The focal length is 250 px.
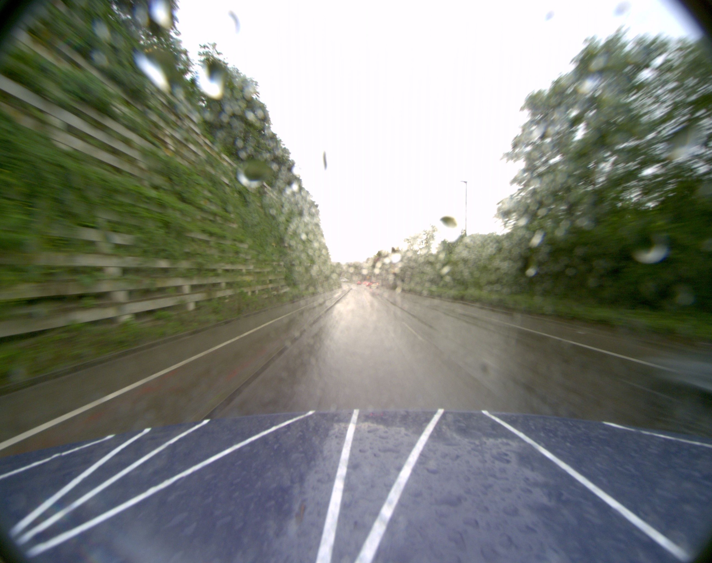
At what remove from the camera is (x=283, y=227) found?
77.6ft

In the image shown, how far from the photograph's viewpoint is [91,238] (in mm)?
5643

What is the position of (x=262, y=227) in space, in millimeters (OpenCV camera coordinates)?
(-6897, -4130, 18143)

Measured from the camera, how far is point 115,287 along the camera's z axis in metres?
5.89

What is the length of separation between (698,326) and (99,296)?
534 inches

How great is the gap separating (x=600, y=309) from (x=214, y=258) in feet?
47.4

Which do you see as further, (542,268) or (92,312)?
(542,268)

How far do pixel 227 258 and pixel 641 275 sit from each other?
14383 mm

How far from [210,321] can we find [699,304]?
13417 millimetres

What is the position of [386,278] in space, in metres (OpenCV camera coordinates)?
(7.32, -1.42, 63.31)

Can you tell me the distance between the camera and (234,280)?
456 inches

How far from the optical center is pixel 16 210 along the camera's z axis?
445 centimetres

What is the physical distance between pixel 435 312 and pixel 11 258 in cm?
1287

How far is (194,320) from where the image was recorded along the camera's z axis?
8292 millimetres

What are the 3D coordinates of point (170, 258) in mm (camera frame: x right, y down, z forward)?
(-5898, -806, 7906)

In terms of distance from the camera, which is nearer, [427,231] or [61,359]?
[61,359]

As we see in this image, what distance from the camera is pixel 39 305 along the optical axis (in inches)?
178

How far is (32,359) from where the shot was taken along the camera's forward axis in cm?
415

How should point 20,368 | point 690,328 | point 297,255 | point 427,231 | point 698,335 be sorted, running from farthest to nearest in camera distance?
point 427,231, point 297,255, point 690,328, point 698,335, point 20,368

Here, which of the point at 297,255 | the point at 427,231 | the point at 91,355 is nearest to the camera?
the point at 91,355

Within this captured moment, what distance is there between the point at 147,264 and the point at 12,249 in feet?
10.4

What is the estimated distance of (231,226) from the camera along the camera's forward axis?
13473mm
